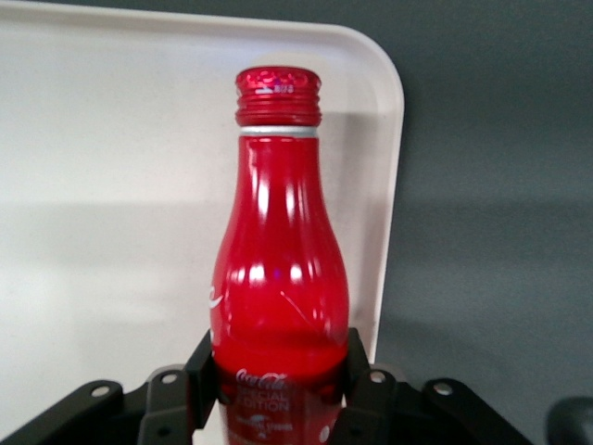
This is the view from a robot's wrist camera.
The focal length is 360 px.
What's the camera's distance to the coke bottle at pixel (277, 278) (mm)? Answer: 110
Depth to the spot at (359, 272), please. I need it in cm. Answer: 17.4
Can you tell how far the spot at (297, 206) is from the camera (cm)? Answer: 11.3
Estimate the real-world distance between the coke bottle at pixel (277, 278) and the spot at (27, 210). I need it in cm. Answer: 14.7
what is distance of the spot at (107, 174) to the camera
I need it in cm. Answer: 17.4
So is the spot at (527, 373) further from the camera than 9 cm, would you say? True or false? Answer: true
